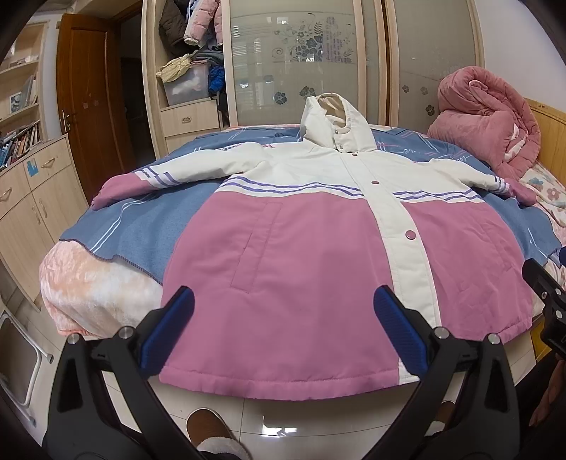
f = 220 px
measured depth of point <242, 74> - 102.8 centimeters
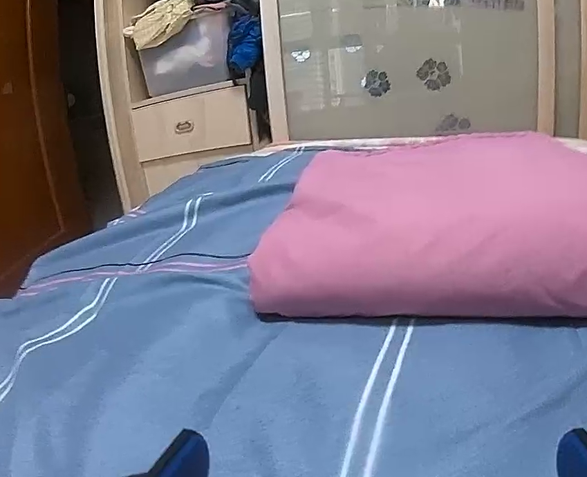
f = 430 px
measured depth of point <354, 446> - 19.2 centimeters
